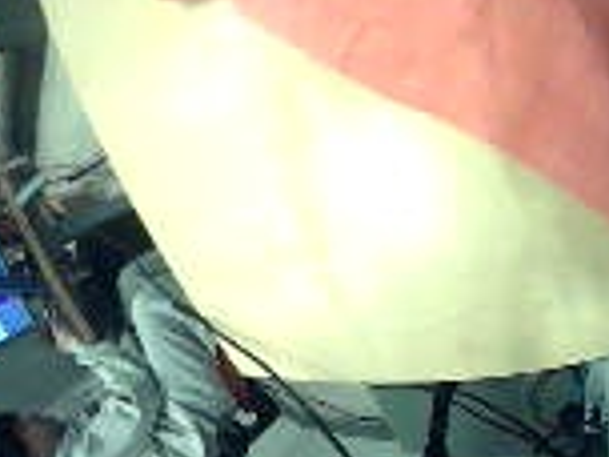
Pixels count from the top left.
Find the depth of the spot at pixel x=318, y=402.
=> I'd say 165.0 cm.
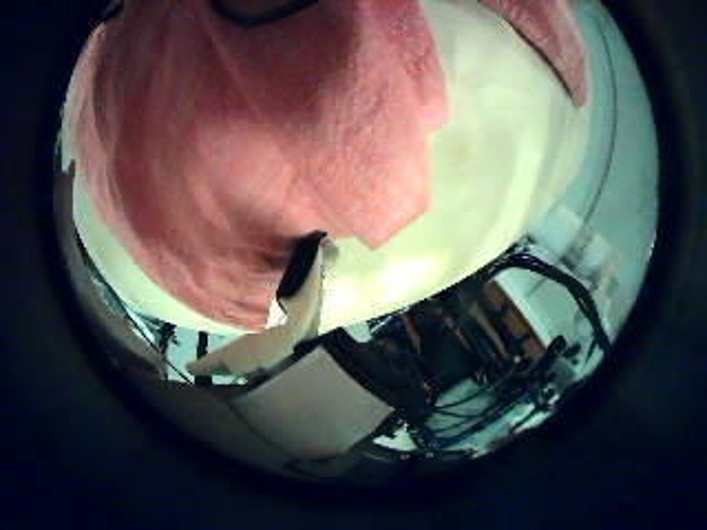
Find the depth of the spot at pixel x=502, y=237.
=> I'd say 12.4 cm.
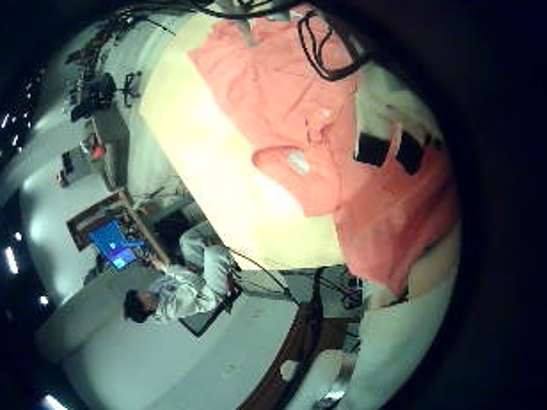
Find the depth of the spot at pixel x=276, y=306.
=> I'd say 149.4 cm.
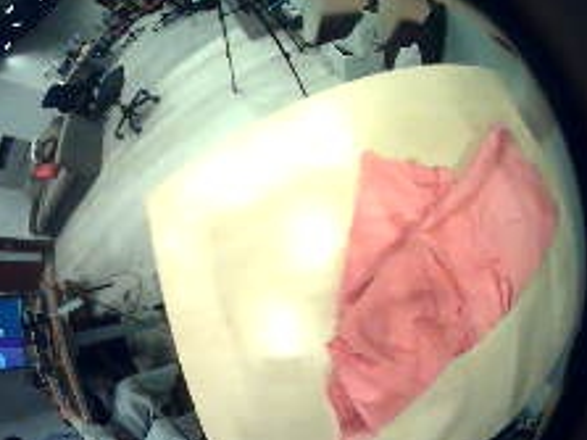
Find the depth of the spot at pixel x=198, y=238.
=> I'd say 33.0 cm.
